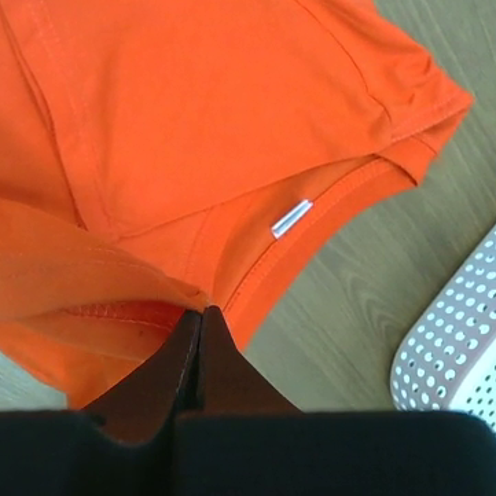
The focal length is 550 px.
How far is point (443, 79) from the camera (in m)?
0.33
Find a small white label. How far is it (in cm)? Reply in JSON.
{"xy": [304, 206], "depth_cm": 32.5}
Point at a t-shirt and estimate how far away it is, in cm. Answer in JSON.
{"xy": [80, 128], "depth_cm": 27.3}
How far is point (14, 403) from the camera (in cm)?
30.9
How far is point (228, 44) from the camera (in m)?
0.29
